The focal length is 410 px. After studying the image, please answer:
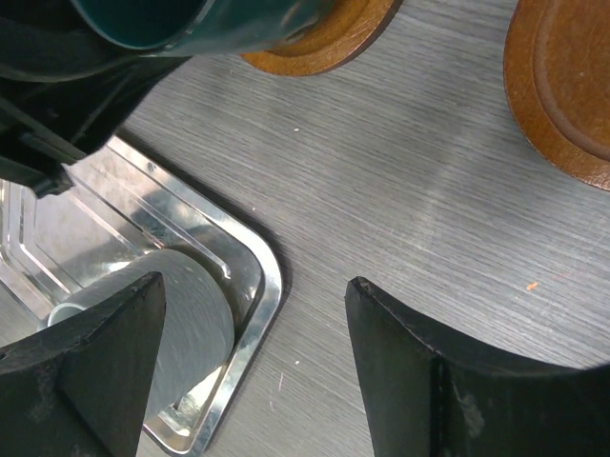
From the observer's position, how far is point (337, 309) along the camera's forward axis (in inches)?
9.91

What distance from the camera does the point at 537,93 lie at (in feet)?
0.556

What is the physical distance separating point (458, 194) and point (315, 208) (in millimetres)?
76

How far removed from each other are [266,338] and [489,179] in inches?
6.85

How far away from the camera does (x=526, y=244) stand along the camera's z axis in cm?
19.6

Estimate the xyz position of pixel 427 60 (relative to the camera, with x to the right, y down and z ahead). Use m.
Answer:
(0.054, -0.076, 0.192)

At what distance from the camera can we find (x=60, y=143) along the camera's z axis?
0.531 feet

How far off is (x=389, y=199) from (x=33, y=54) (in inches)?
6.50

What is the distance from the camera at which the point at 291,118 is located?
229 mm

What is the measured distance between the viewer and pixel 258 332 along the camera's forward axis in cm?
27.9

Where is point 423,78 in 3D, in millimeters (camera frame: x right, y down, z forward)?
(53, -68, 195)

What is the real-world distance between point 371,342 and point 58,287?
38.8 centimetres

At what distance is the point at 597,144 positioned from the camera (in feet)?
0.544

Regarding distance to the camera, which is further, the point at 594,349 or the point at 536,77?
the point at 594,349

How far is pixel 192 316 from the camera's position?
263mm

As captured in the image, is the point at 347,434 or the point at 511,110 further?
the point at 347,434

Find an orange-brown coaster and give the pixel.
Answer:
(321,38)

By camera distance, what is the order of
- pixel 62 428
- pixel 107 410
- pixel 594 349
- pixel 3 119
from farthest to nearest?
pixel 594 349
pixel 3 119
pixel 107 410
pixel 62 428
